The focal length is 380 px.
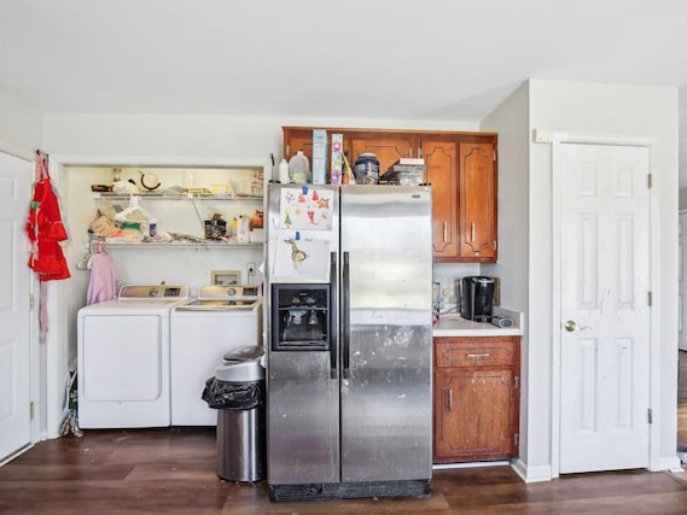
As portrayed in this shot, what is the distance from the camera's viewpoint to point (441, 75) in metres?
2.31

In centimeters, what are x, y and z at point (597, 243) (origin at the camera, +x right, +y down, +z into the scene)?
(163, -9, 240)

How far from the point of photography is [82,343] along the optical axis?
3005 millimetres

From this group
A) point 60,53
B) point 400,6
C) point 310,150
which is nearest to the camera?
point 400,6

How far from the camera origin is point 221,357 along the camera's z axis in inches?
121

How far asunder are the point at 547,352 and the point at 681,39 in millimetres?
1836

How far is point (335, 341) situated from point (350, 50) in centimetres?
162

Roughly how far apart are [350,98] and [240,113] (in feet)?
2.96

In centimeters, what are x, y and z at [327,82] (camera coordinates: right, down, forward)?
(-10, -112, 242)

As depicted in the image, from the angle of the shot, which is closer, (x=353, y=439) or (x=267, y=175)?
(x=353, y=439)

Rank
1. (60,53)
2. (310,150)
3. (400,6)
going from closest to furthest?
(400,6) → (60,53) → (310,150)

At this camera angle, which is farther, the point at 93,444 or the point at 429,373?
the point at 93,444

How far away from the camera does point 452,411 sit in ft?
8.04

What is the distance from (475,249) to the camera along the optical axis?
2.82 metres

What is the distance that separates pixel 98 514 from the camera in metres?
2.08

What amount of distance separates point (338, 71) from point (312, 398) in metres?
1.95

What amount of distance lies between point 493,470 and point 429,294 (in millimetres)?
1289

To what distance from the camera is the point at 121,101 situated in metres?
2.74

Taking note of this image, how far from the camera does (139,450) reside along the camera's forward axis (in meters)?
2.79

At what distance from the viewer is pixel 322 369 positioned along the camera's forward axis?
7.25ft

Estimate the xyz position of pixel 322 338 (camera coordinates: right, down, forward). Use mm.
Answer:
(-120, 482, 2258)

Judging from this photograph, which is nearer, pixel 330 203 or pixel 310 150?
pixel 330 203

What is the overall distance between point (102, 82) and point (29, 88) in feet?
1.82
